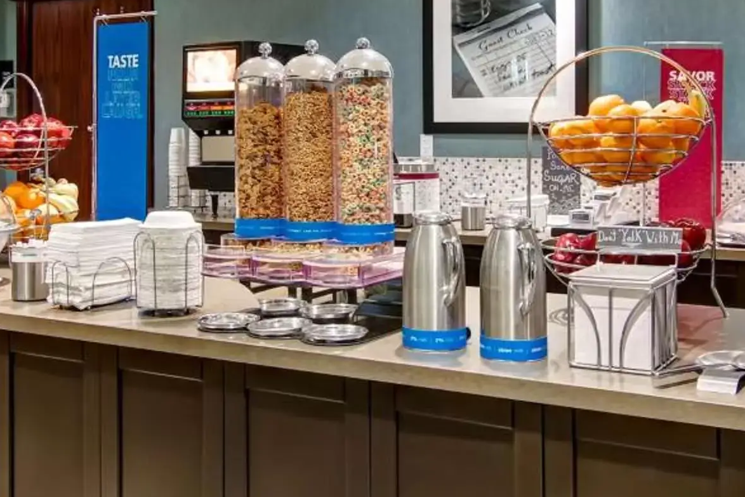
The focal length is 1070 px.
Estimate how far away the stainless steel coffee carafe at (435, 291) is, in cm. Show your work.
Opposite edges: (435, 212), (434, 351)
Actual size ≈ 33.9 cm
Apparent size = √((435 − 434)² + (351 − 212)²) = 139 px
Distance = focal length × actual size ÷ apparent size = 1070 × 33.9 ÷ 139 = 261.0 cm
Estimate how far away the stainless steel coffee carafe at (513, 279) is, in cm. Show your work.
Opposite edges: (512, 215), (514, 361)
Actual size ≈ 33.9 cm
Apparent size = √((514 − 512)² + (361 − 215)²) = 146 px
Distance = focal length × actual size ÷ apparent size = 1070 × 33.9 ÷ 146 = 248.4 cm
